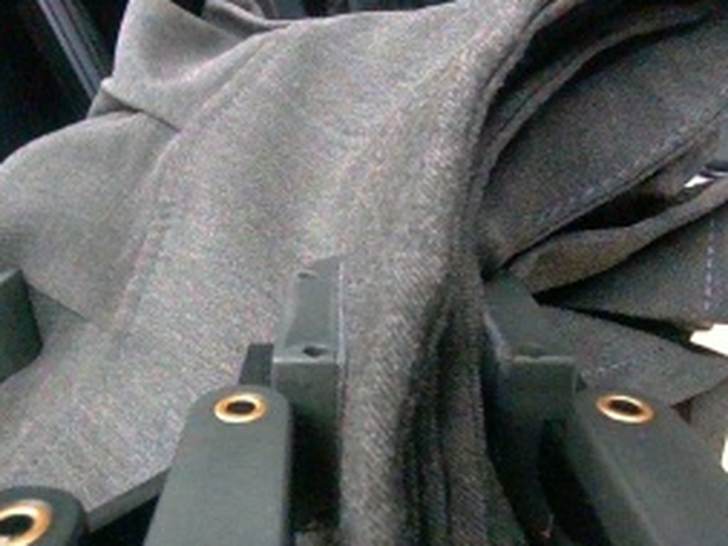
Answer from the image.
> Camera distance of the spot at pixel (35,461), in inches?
4.4 in
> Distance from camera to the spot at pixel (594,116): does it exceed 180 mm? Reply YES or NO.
NO
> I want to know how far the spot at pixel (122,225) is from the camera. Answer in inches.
5.3 in
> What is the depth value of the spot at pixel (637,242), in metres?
0.112 m
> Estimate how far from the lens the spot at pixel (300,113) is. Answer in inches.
5.3 in
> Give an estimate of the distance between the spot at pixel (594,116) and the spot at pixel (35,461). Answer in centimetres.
11.3 cm
